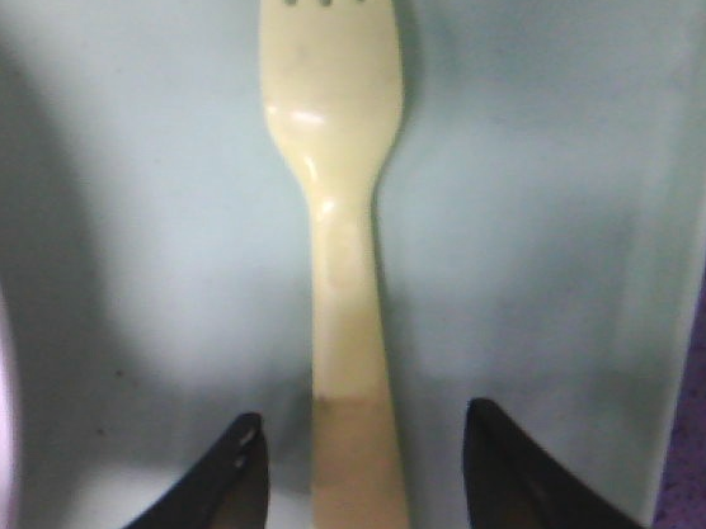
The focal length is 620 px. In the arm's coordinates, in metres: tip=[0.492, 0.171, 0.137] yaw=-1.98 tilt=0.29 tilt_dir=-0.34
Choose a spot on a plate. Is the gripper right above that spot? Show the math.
Plate: at (549, 193)
Going straight down, the gripper lands at: (377, 441)
Offset right in the picture ≈ 0.035 m
Offset up in the picture ≈ 0.049 m
Picture right, in the arm's axes = (cos(yaw), sin(yaw)) = (cos(-1.98), sin(-1.98)) = (-0.398, -0.917)
Picture up, in the arm's axes = (-sin(yaw), cos(yaw)) = (0.917, -0.398)
Move = offset right × picture right + offset up × picture up = 0.035 × (-0.398, -0.917) + 0.049 × (0.917, -0.398) = (0.031, -0.052) m
New position = tip + move = (0.492, 0.171) + (0.031, -0.052) = (0.523, 0.119) m
Length of the move = √(0.031² + (-0.052)²) = 0.061 m
Lined up (within 0.02 m)? 0.061 ≥ 0.02, so no
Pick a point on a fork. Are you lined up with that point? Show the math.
Fork: at (332, 85)
Going straight down, the gripper lands at: (377, 441)
Offset right in the picture ≈ -0.007 m
Offset up in the picture ≈ 0.070 m
Picture right, in the arm's axes = (cos(yaw), sin(yaw)) = (cos(-1.98), sin(-1.98)) = (-0.398, -0.917)
Picture up, in the arm's axes = (-sin(yaw), cos(yaw)) = (0.917, -0.398)
Move = offset right × picture right + offset up × picture up = -0.007 × (-0.398, -0.917) + 0.070 × (0.917, -0.398) = (0.067, -0.021) m
New position = tip + move = (0.492, 0.171) + (0.067, -0.021) = (0.559, 0.150) m
Length of the move = √(0.067² + (-0.021)²) = 0.070 m
Lined up (within 0.02 m)? 0.070 ≥ 0.02, so no
